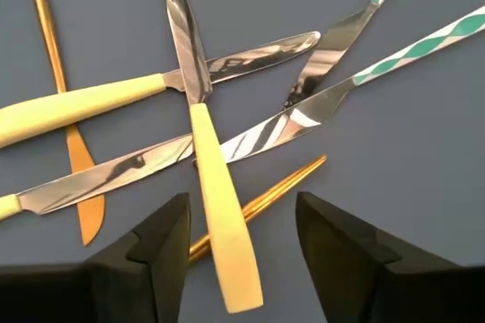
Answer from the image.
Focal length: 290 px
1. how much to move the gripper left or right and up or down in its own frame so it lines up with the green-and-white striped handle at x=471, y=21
The alignment correction needed for the green-and-white striped handle at x=471, y=21 in the gripper's frame is 15.7 cm right and 7.6 cm up.
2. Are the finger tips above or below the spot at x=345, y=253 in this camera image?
The finger tips appear above the spot at x=345, y=253 in the camera image.
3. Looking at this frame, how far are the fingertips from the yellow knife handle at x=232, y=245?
Around 3.5 cm to the yellow knife handle at x=232, y=245.
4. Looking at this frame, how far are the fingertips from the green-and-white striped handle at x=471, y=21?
Around 20.6 cm to the green-and-white striped handle at x=471, y=21.
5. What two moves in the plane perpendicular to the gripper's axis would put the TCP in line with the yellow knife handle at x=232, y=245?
To line the gripper up with the yellow knife handle at x=232, y=245 in its own frame, it should move 0.1 cm left and 2.9 cm down.
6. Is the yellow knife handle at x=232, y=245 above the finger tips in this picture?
No.
